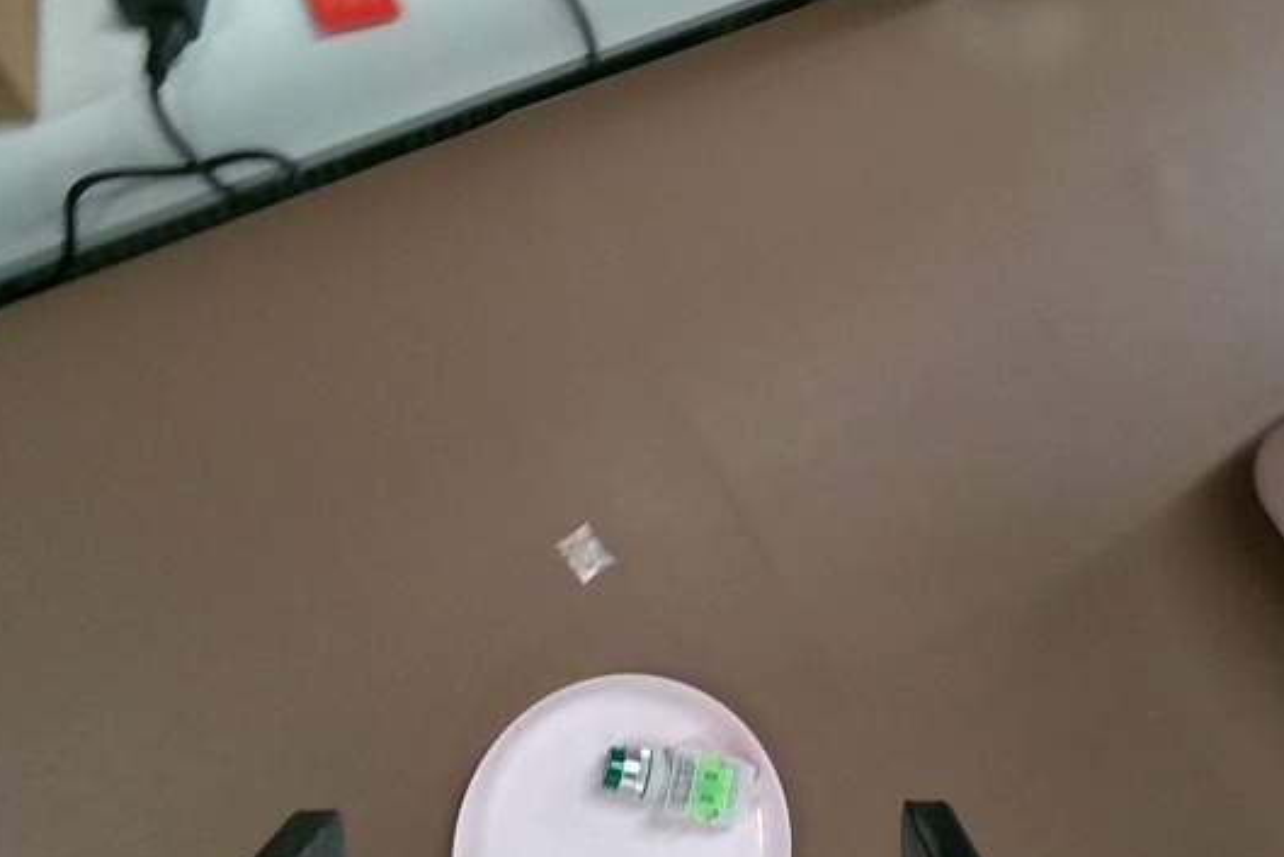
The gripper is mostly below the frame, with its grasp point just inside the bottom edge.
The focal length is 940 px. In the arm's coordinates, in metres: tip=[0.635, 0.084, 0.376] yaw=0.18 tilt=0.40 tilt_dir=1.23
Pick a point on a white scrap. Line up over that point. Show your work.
White scrap: pixel (583, 557)
Going straight down, the gripper lands at: (537, 753)
Gap right in the picture ≈ 0.026 m
Gap up in the picture ≈ 0.112 m
Picture right, in the arm's axes = (cos(yaw), sin(yaw)) = (cos(0.18), sin(0.18)) = (0.984, 0.179)
Picture up, in the arm's axes = (-sin(yaw), cos(yaw)) = (-0.179, 0.984)
Move = gap right × picture right + gap up × picture up = 0.026 × (0.984, 0.179) + 0.112 × (-0.179, 0.984) = (0.006, 0.115) m
New position = tip + move = (0.635, 0.084) + (0.006, 0.115) = (0.641, 0.199) m
Distance to move = √(0.006² + 0.115²) = 0.115 m
Already lined up (within 0.02 m)? 0.115 ≥ 0.02, so no
